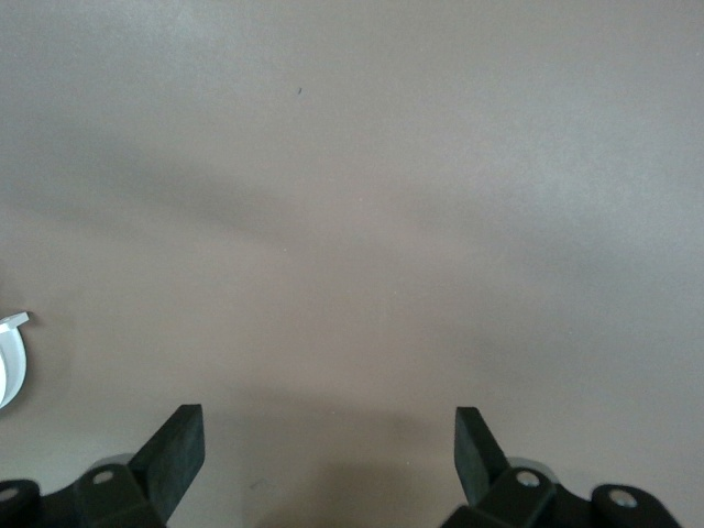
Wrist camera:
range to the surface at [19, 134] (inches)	12.6
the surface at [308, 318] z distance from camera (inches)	14.8
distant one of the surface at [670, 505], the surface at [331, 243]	surface at [670, 505]
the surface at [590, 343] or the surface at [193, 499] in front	surface at [590, 343]
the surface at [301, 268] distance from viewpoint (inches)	14.1
